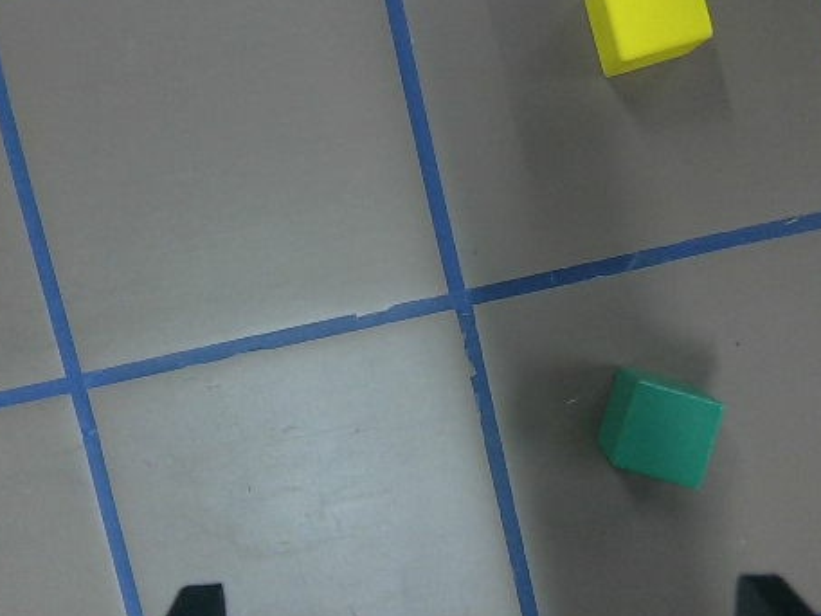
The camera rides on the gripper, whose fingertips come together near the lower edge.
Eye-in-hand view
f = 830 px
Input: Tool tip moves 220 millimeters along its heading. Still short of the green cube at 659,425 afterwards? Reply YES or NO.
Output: YES
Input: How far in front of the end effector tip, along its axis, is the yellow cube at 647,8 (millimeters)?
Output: 289 millimeters
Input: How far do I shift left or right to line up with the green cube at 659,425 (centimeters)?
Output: 12.3 centimeters right
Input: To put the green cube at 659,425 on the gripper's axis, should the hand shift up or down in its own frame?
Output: down
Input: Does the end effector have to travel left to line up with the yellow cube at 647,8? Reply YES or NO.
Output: NO
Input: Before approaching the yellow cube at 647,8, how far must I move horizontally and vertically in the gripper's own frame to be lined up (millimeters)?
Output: 110 millimeters right, 178 millimeters up
